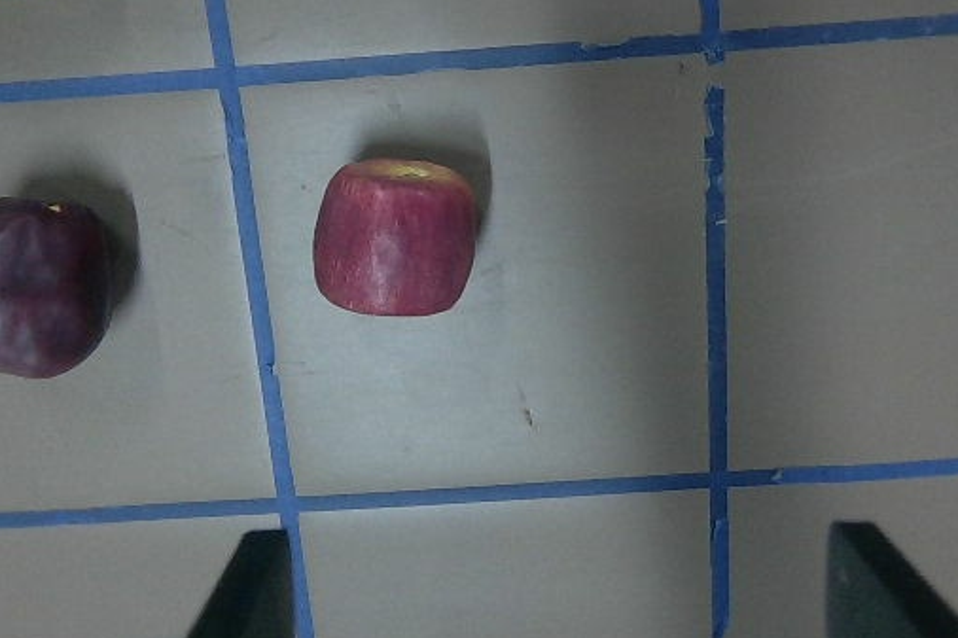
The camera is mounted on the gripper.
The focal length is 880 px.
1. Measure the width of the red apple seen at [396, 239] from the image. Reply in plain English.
Something like 2.9 inches.
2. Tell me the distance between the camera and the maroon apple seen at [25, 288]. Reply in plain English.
It's about 15.8 inches away.
